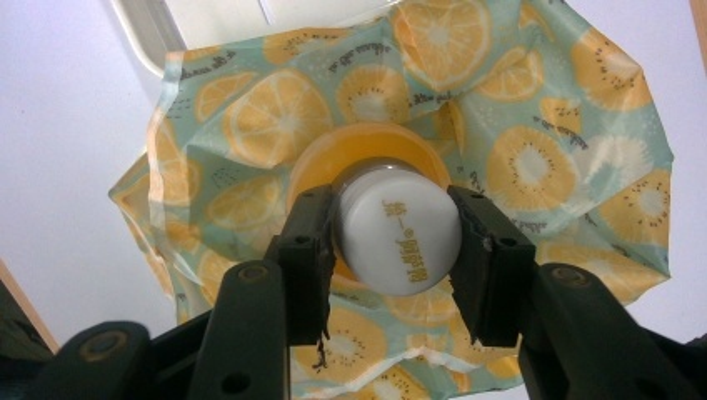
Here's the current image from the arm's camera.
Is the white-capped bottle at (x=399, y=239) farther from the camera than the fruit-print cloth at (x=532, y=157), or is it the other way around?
the fruit-print cloth

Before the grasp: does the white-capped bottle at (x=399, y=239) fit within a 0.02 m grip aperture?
no

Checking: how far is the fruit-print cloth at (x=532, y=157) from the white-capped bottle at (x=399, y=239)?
Around 13.6 cm.

